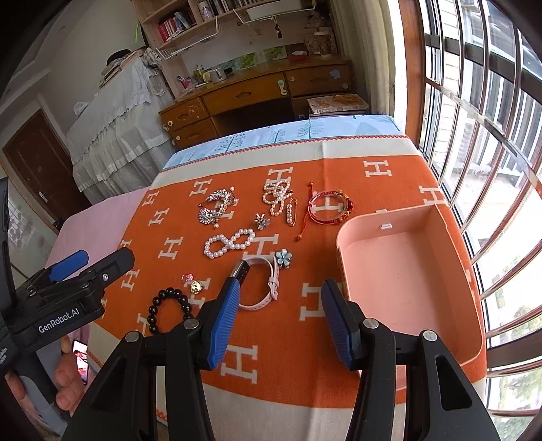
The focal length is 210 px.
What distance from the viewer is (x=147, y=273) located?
0.312 metres

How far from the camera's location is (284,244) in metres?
0.276

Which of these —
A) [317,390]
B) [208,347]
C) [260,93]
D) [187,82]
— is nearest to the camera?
[208,347]

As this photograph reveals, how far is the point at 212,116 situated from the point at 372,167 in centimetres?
111.3

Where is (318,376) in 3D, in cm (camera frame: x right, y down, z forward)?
(3.9, 14.5, 17.1)

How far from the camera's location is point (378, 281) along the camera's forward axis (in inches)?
8.29

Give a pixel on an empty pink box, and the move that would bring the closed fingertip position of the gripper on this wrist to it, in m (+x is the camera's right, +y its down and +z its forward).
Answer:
(407,278), offset (0.144, 0.015, 0.072)

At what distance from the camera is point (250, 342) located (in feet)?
0.689

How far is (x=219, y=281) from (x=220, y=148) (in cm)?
38.5

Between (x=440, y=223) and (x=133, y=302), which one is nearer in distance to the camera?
(x=440, y=223)

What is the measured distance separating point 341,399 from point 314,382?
0.036m

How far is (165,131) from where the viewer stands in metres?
1.189

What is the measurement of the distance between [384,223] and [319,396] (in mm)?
203

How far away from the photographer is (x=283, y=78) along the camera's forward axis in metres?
0.848

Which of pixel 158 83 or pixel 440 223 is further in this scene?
pixel 158 83

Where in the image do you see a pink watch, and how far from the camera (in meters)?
[262, 283], 0.250 meters

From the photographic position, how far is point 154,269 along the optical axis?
12.31 inches

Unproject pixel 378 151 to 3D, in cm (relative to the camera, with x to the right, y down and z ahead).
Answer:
(18.6, -15.4, 33.9)

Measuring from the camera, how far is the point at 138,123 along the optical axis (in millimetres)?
1003
